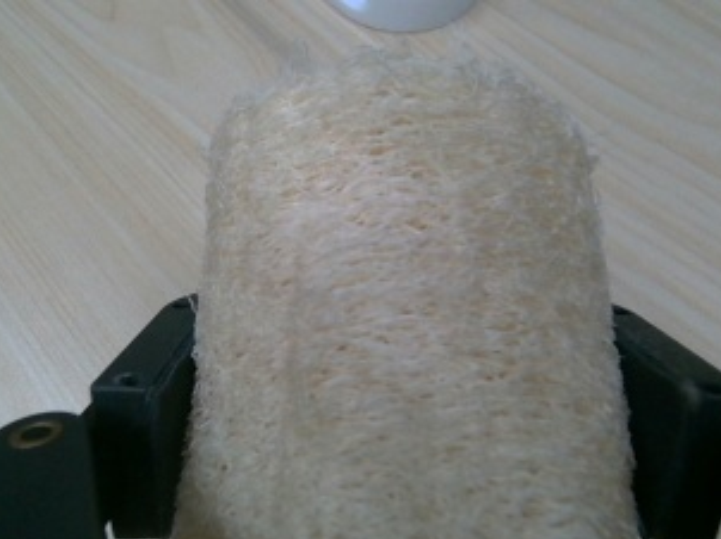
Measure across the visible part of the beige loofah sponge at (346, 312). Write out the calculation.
True span ~ 5.9 cm
Endpoints: (199, 312), (609, 312)
Apparent span = 609 - 199 = 410 px
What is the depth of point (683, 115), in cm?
18.8
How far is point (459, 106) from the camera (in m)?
0.07
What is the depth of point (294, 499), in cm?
6.1
